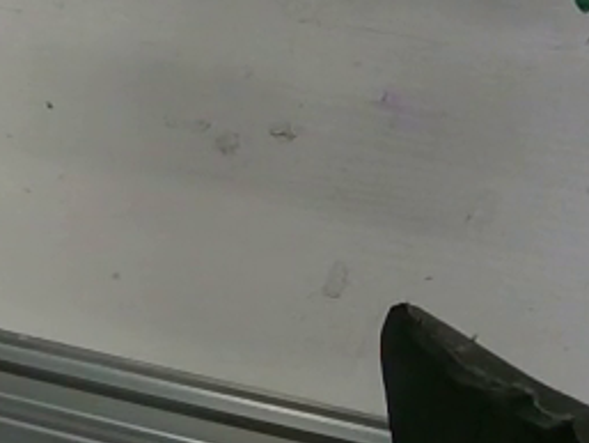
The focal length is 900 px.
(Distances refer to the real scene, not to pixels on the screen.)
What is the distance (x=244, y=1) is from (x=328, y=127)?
3.8cm

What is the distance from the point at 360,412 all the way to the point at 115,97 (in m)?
0.13

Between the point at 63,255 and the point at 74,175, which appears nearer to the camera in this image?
the point at 74,175

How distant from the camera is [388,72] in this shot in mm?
205

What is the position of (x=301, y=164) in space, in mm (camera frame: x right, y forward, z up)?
(1, 228, 14)

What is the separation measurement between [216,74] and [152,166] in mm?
37

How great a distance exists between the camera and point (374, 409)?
291mm

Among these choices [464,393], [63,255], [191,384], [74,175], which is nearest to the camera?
[464,393]

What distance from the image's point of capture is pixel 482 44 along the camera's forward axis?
0.20 metres

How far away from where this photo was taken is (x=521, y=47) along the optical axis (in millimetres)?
195

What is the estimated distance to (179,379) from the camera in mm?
304

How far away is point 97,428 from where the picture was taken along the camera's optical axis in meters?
0.34

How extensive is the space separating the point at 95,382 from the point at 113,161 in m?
0.11

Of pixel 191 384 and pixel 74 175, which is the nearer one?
pixel 74 175

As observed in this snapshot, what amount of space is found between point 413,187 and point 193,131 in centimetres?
5.6

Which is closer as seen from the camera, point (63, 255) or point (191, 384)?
point (63, 255)

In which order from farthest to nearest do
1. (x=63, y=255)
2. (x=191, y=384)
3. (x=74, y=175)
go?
(x=191, y=384) → (x=63, y=255) → (x=74, y=175)

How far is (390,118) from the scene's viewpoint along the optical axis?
0.21 meters

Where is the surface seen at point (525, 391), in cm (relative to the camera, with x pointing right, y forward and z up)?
(2.7, 11.0, -2.0)

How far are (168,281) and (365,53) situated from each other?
4.01 inches

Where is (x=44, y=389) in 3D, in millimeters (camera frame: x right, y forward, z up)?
(-94, 330, -63)

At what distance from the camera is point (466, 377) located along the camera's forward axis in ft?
0.37

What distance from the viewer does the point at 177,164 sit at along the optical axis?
23.6 centimetres
